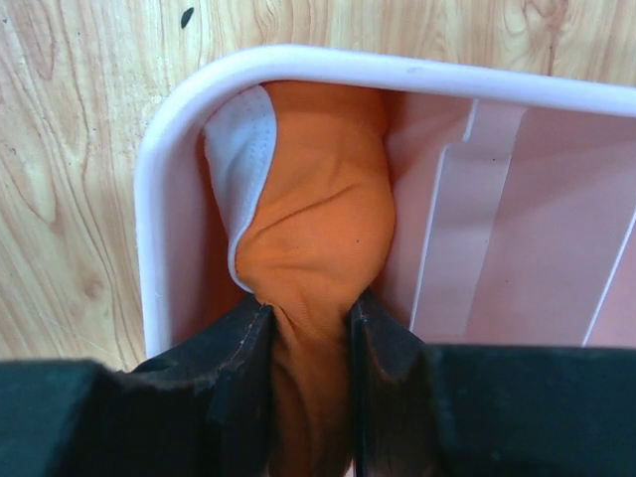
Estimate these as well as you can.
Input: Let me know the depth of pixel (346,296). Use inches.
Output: 4.5 in
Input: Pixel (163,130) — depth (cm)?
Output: 10.1 cm
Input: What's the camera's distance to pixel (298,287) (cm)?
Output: 11.4 cm
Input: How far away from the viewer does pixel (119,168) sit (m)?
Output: 0.159 m
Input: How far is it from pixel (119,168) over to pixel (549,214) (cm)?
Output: 17.1 cm
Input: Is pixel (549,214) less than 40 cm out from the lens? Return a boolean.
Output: True
